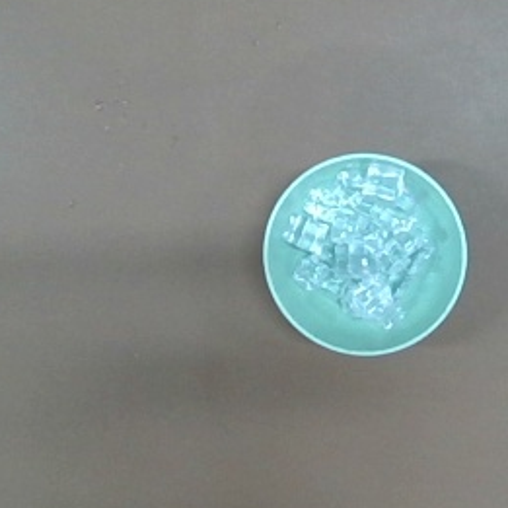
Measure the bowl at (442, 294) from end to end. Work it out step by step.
Physical span ≈ 13.6 cm
Edge pixels: (263, 254), (468, 254)
Span in pixels = 468 − 263 = 205 px
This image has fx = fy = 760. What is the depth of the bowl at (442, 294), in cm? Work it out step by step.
Depth = focal length × physical span ÷ span in pixels = 760 × 13.6 ÷ 205 = 50.4 cm
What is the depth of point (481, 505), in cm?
57.0
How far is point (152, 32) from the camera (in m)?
0.539
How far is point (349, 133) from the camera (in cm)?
53.8
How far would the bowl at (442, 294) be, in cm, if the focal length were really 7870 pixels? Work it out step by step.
Depth = focal length × physical span ÷ span in pixels = 7870 × 13.6 ÷ 205 = 522.1 cm
